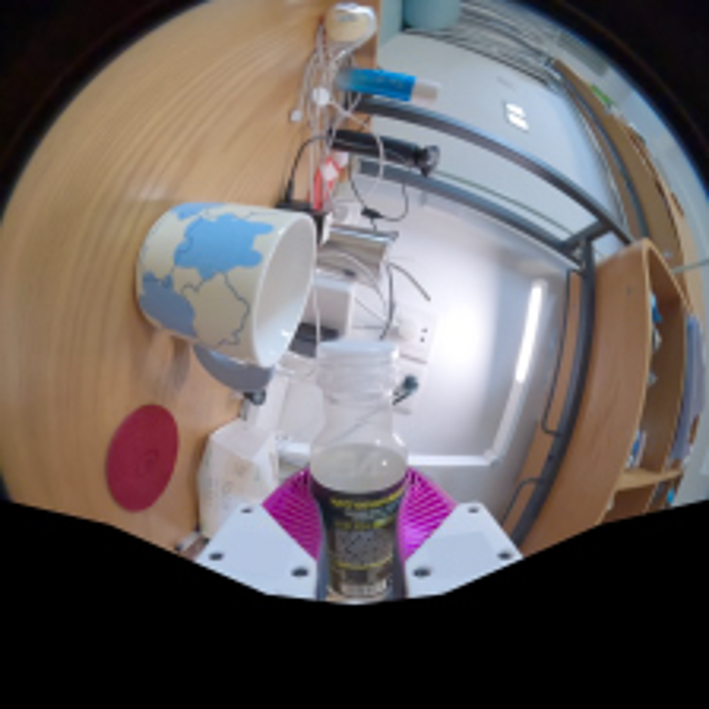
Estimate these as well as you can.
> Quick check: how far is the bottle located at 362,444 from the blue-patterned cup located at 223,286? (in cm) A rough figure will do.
8 centimeters or so.
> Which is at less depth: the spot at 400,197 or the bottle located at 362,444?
the bottle located at 362,444
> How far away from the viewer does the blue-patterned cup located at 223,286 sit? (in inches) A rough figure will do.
Somewhere near 4 inches.
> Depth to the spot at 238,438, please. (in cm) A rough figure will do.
Around 26 centimeters.
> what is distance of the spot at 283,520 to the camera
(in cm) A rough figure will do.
It's about 9 centimeters away.
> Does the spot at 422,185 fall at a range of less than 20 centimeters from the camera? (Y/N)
N.
